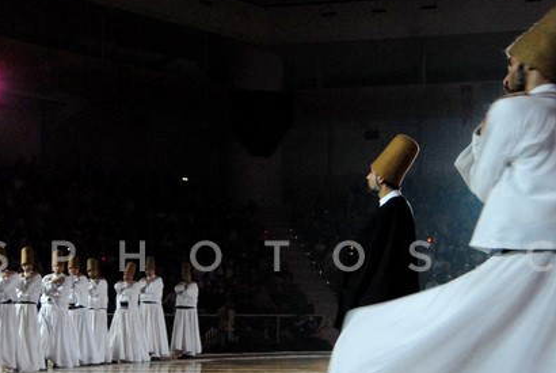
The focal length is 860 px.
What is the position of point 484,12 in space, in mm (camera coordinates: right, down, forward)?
(5231, -4359, 22203)

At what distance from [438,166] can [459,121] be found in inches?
57.5

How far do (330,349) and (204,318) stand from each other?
9.62 ft

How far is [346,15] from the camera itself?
75.2 feet

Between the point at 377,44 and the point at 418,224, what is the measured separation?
16.3 ft

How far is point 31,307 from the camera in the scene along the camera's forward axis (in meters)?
11.7

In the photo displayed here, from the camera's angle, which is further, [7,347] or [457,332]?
[7,347]

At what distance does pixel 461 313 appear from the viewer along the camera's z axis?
2.18m

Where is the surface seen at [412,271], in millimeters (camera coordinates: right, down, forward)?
(869, 553, 5519)

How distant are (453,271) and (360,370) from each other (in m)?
18.5

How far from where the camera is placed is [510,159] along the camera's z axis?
7.85 feet

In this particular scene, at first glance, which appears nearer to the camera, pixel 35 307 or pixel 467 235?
pixel 35 307

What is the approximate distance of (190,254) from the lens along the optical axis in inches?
749

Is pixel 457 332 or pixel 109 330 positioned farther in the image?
pixel 109 330

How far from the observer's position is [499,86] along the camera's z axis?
78.8 feet

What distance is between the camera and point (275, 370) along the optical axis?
11.9 m

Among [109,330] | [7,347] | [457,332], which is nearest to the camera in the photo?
[457,332]

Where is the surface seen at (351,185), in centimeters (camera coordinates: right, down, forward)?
(216, -2, 2524)

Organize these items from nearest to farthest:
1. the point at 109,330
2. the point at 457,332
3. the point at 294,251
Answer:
the point at 457,332 < the point at 109,330 < the point at 294,251

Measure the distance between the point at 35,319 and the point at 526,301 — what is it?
10575 mm

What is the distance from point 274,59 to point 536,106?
70.9 ft

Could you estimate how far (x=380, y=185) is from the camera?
552 cm

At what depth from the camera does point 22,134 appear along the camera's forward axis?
2179 centimetres
